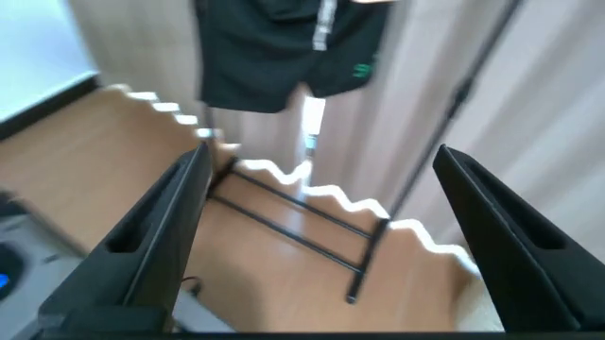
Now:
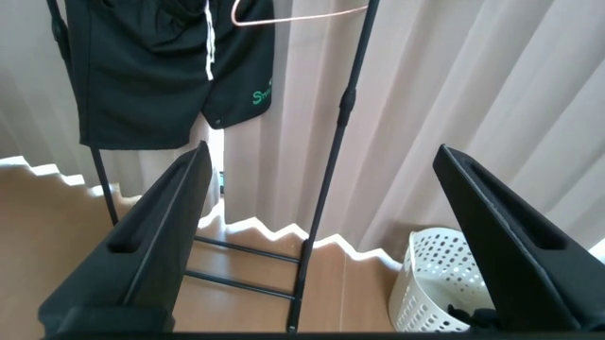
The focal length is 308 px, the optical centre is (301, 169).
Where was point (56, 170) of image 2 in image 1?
[177, 108]
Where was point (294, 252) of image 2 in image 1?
[367, 227]
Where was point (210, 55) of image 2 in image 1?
[325, 25]
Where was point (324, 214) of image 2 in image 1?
[407, 199]
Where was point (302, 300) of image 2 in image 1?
[367, 276]
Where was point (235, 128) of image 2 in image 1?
[334, 99]
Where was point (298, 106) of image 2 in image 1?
[404, 84]
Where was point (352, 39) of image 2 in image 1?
[485, 16]
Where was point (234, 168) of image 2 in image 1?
[326, 136]
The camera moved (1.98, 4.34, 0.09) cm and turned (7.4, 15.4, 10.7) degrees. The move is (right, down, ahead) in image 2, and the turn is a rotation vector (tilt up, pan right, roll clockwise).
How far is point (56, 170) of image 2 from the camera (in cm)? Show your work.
Same point in image 1: (177, 108)
Lens distortion: small
With the camera's turn undone = (177, 108) rotated by (-7.4, -15.4, -10.7) degrees = (62, 178)
Shift in y = 178 - 170 = 8 px, too small to triangulate
Depth: about 143.0 cm
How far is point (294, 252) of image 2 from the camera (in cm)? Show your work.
Same point in image 1: (367, 227)
Lens distortion: small
With the camera's turn undone = (367, 227) rotated by (-7.4, -15.4, -10.7) degrees = (298, 262)
Shift in y = 262 - 252 = 10 px
Pixels from centre = 262 - 169 = 93 px
Depth = (focal length * move down - pixels from centre * move ahead) / shift = (308 * 4.34 - 93 * 0.09) / 10 = (1336.72 - 8.37) / 10 = 1328.35 / 10 = 132.8 cm
